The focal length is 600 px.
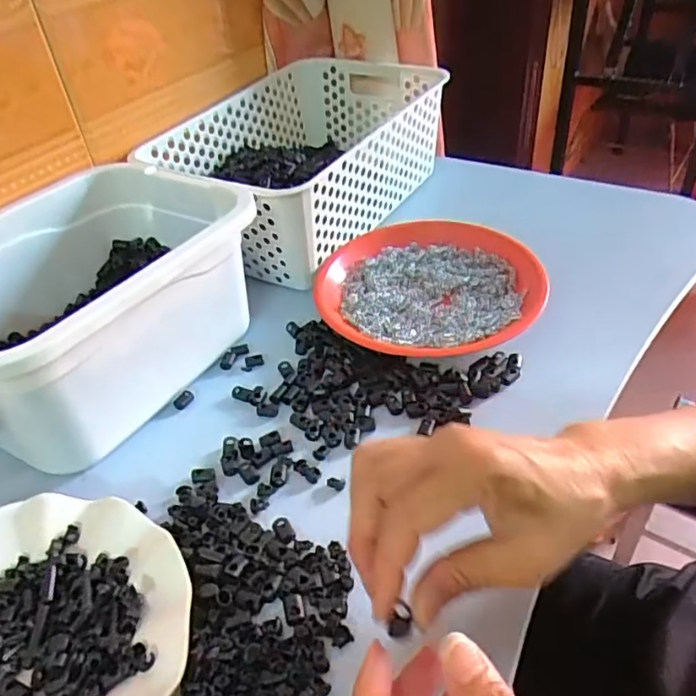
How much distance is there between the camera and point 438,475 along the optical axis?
26.4cm

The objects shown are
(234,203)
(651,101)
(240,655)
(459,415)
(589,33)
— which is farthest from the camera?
(651,101)

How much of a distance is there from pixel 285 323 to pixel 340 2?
46.6cm

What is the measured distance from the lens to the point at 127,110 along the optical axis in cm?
55.9

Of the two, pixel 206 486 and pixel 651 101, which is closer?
pixel 206 486

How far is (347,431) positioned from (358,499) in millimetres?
150

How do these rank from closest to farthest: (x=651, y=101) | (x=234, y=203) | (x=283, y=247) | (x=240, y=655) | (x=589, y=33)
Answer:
(x=240, y=655), (x=234, y=203), (x=283, y=247), (x=589, y=33), (x=651, y=101)

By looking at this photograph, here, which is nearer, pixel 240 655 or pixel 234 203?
pixel 240 655

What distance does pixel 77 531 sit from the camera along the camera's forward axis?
36.1 centimetres

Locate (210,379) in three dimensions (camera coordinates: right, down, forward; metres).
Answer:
(-0.110, 0.025, 0.481)

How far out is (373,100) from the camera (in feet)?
2.31

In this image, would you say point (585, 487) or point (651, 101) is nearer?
point (585, 487)

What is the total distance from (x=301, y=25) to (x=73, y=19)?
0.28 meters

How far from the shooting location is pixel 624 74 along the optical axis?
1.46 m

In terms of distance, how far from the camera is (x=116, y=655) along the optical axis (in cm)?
30.0

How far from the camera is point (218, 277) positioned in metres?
0.46

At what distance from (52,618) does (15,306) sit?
269 mm

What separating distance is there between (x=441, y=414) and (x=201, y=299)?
0.20 metres

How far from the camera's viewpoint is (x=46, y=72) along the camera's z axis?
0.48 metres

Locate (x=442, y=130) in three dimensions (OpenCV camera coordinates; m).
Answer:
(0.114, -0.262, 0.724)

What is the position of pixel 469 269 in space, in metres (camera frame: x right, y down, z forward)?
(0.111, -0.072, 0.550)

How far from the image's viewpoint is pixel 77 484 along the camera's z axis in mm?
407

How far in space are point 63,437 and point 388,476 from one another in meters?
0.24
